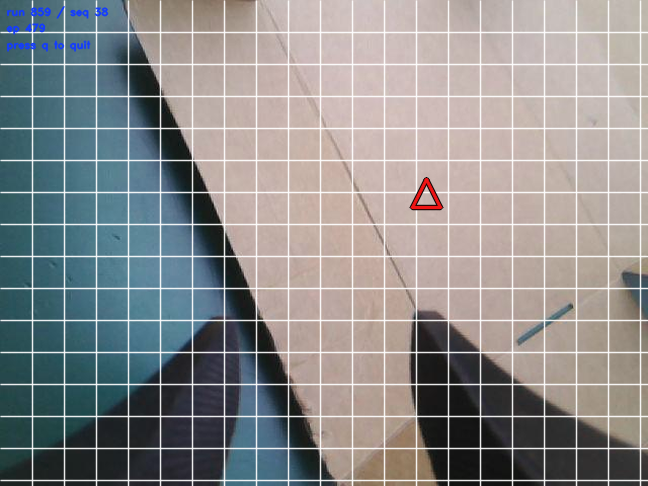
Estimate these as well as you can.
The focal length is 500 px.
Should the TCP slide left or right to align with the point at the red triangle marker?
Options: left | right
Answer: right
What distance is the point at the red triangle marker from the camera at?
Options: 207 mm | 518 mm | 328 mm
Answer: 328 mm
